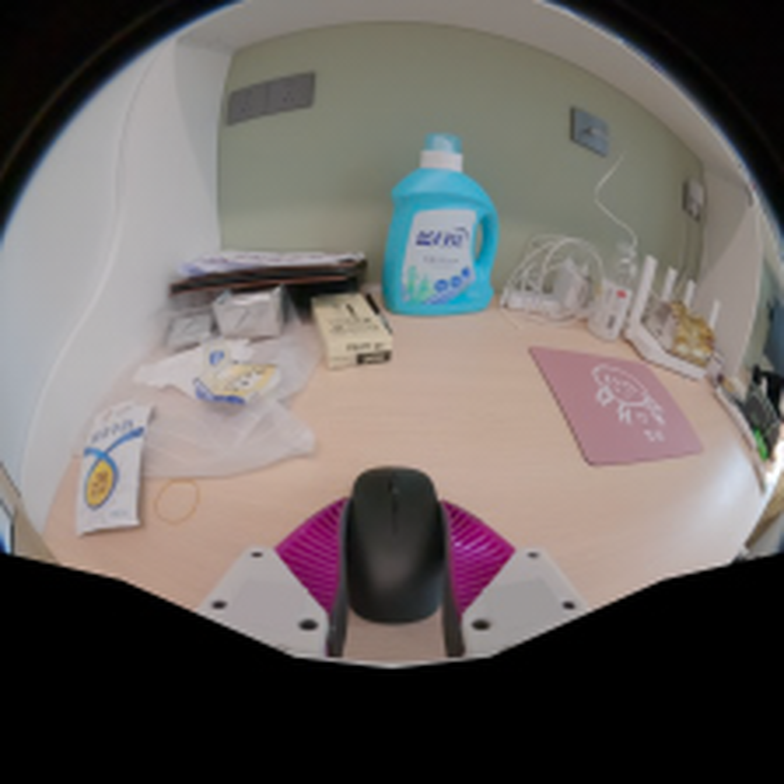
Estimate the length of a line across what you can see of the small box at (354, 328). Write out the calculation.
Physical size ≈ 7.7 cm
Endpoints: (319, 334), (385, 323)
Size in the image = √((385 − 319)² + (334 − 323)²) = 67 px
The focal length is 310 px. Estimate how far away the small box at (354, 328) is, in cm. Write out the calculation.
Depth = focal length × physical size / size in the image = 310 × 7.7 / 67 = 35.6 cm
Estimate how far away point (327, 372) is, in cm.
32.3
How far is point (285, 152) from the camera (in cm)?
38.7
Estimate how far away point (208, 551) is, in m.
0.157
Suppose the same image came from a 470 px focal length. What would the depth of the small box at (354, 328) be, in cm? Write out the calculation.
Depth = focal length × physical size / size in the image = 470 × 7.7 / 67 = 54.0 cm
